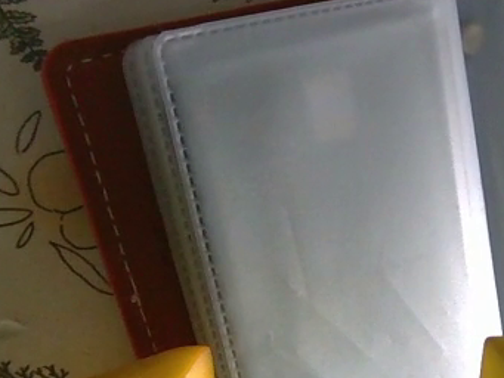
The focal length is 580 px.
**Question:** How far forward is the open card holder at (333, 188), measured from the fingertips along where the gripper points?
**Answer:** 1.6 cm more.

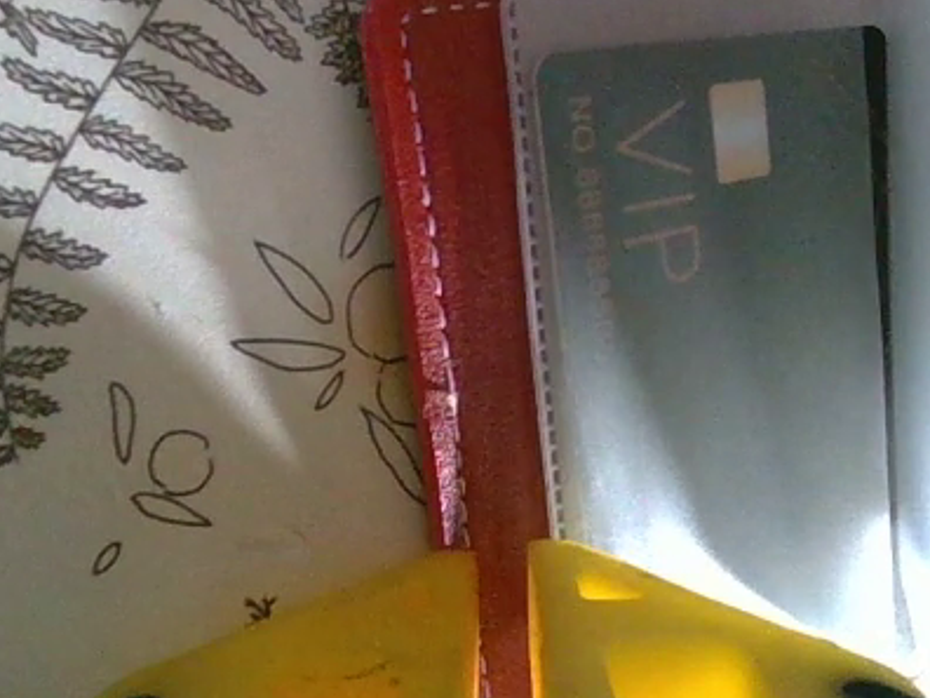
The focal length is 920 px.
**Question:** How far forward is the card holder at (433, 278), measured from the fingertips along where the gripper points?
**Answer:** 0.9 cm more.

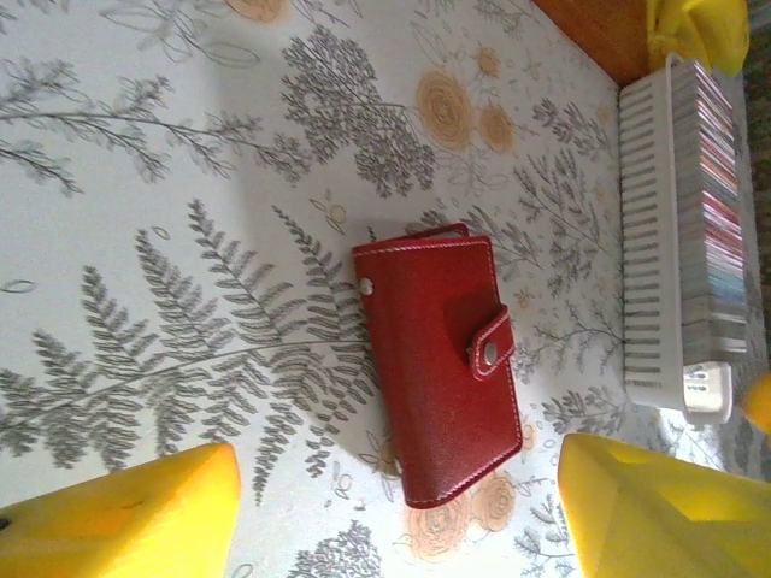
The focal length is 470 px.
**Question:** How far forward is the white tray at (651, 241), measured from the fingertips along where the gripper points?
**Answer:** 24.5 cm more.

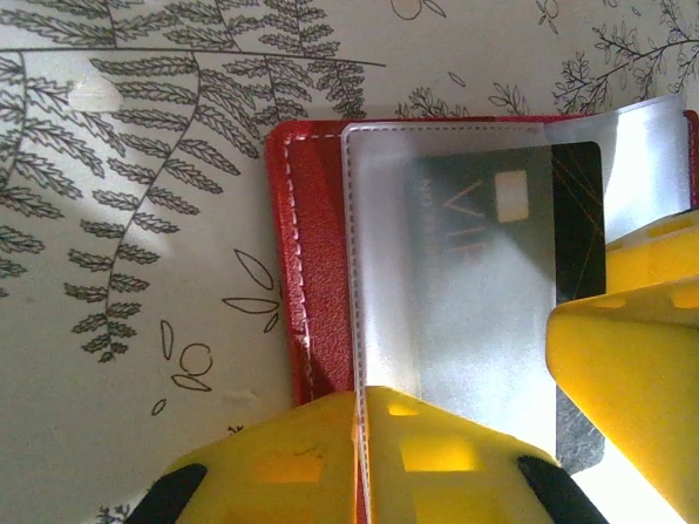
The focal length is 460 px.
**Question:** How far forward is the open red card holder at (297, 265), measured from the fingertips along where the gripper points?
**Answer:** 0.8 cm more.

